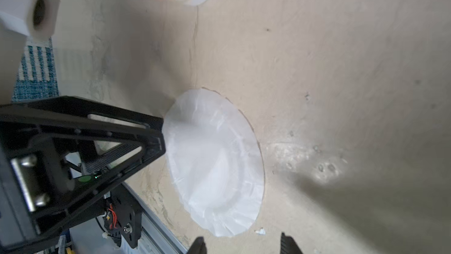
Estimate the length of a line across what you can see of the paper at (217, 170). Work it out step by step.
Actual size: about 11.4 cm
Opposite edges: (194, 89), (236, 234)
Apparent size = sqrt((236 - 194)^2 + (234 - 89)^2) = 151 px
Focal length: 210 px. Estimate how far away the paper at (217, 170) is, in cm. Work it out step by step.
Depth = focal length * actual size / apparent size = 210 * 11.4 / 151 = 15.9 cm
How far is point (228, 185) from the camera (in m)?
0.16
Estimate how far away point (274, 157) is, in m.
0.13
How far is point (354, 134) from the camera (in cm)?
9.9
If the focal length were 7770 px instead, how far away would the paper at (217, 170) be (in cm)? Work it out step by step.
Depth = focal length * actual size / apparent size = 7770 * 11.4 / 151 = 586.6 cm
